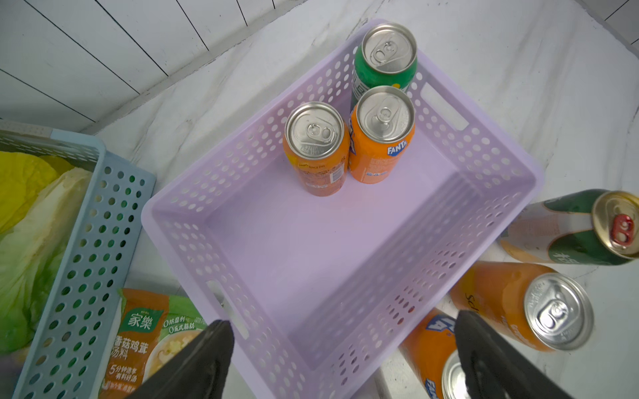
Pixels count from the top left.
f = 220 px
How far to go forward till I'm level with the green can near (387, 50)? No need to be exact. Tell me briefly.
Answer: Roughly 19cm.
Which side of the fingers is the silver can near (557, 308) on, and how far over? No need to be exact. Reply in plain English.
Answer: 18cm to the right to line up with the silver can near (557, 308).
Along the approach direction, how far must the gripper still advance to reach the lilac basket near (331, 272)? No need to be exact. Answer in a sentence.
Answer: It's 15cm.
I'm trying to aim at the orange aluminium drink can near (316, 143) — tell me the sideways and up/down shift. No need to be exact. Answer in a sentence.
Answer: Adjust 1cm to the left and 4cm up.
